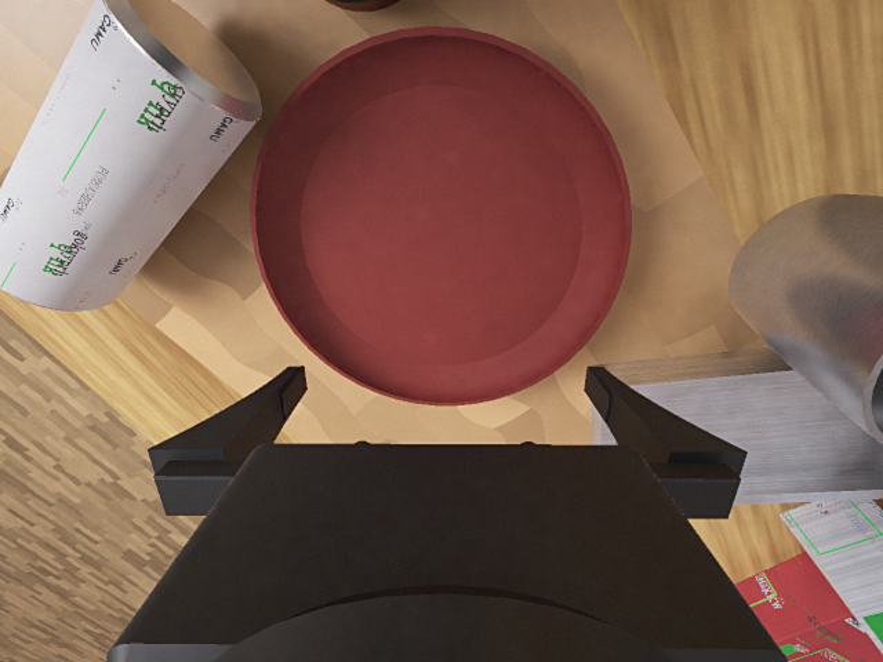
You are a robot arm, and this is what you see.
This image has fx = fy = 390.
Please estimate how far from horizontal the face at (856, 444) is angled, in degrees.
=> 0 degrees
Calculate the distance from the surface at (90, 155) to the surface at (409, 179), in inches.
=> 4.5 inches
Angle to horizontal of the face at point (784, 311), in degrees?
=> 88 degrees
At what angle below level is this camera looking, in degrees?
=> 61 degrees
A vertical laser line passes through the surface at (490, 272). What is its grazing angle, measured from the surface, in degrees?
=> 90 degrees
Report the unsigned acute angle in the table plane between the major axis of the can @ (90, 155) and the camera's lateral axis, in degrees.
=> 41 degrees
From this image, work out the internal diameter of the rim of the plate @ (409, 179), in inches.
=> 6.5 inches
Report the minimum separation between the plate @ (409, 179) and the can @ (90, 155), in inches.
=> 0.2 inches
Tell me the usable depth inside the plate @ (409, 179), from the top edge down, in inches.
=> 0.6 inches
